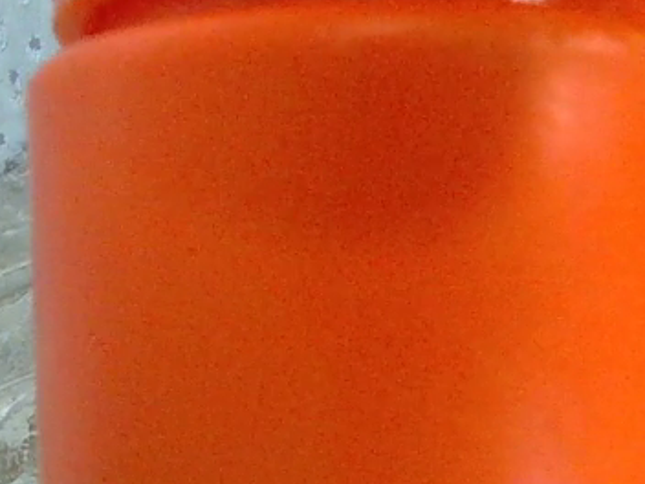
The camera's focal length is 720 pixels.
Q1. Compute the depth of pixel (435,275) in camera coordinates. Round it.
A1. 0.04 m

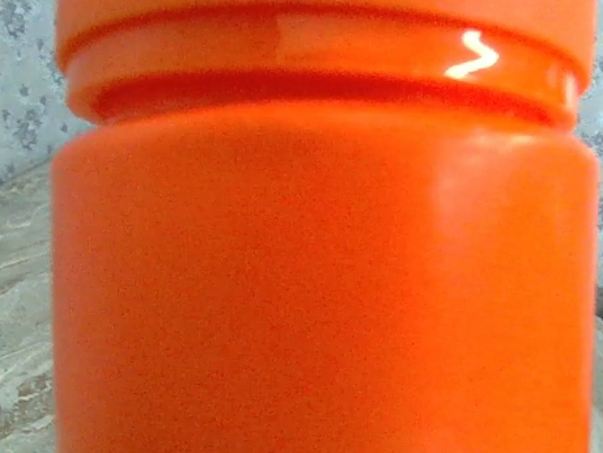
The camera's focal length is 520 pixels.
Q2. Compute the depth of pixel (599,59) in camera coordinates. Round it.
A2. 0.56 m

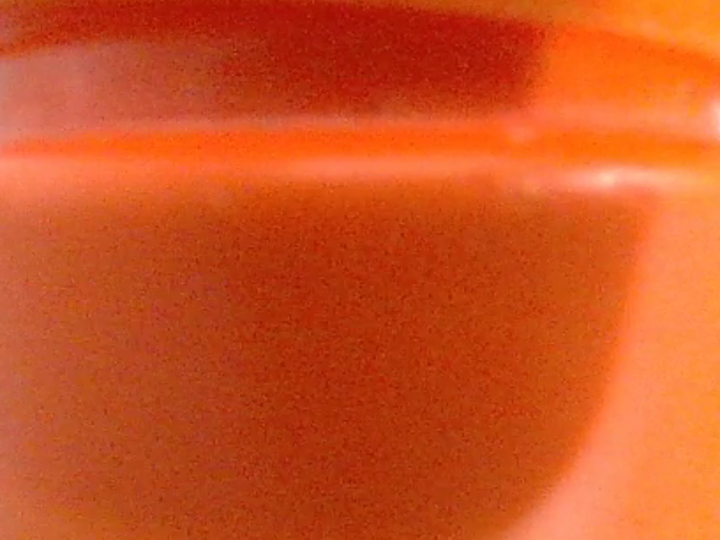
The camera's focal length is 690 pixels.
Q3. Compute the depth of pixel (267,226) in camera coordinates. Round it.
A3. 0.04 m

